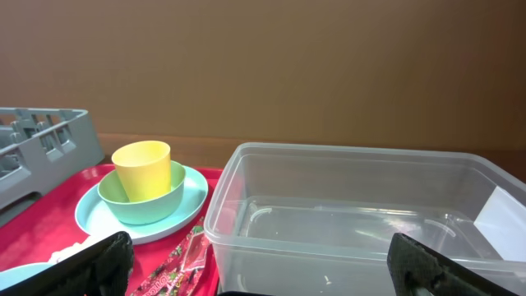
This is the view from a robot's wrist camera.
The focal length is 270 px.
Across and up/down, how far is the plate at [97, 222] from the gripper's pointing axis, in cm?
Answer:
22.3 centimetres to the left and 17.1 centimetres down
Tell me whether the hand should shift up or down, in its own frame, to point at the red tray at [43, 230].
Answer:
down
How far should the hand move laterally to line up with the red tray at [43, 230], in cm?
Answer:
29.0 centimetres to the left
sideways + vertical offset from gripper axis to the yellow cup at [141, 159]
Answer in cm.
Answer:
16.7 centimetres to the left and 9.8 centimetres down
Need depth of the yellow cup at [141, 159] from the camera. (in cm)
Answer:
roughly 37.1 centimetres
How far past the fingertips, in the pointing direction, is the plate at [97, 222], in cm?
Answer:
roughly 21.1 centimetres
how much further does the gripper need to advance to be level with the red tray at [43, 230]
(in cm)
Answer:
roughly 19.9 centimetres
